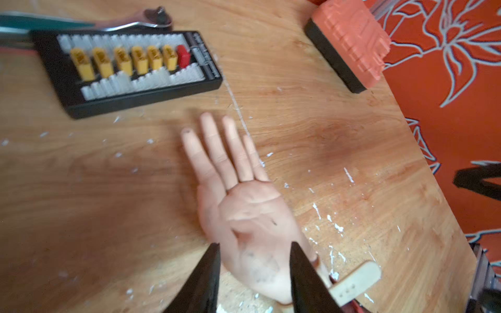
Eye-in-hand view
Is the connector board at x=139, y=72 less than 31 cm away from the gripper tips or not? yes
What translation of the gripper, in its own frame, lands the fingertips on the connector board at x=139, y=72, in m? 0.108 left, 0.076 up and 0.119 forward
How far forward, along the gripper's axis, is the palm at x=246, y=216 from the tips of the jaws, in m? 0.051
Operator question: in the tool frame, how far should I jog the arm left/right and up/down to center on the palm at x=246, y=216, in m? 0.006 left and 0.029 down
